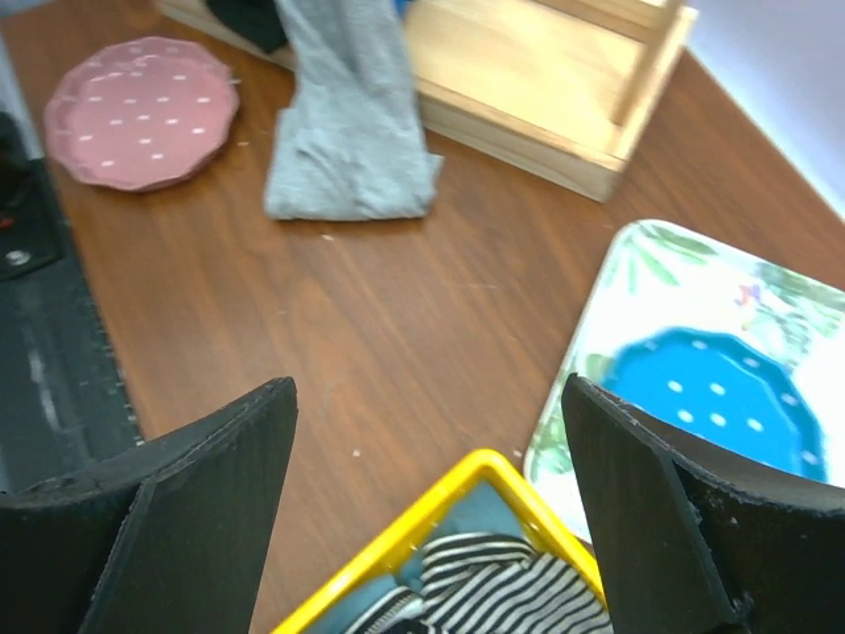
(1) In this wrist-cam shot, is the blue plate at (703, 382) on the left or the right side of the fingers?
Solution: right
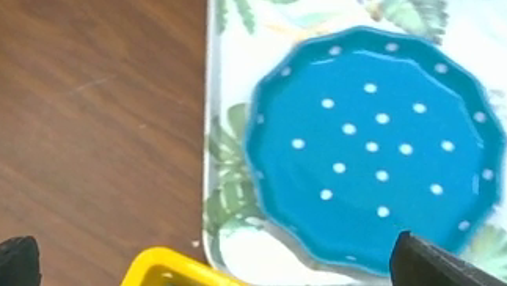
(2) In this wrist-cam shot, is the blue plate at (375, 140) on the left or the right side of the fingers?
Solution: right
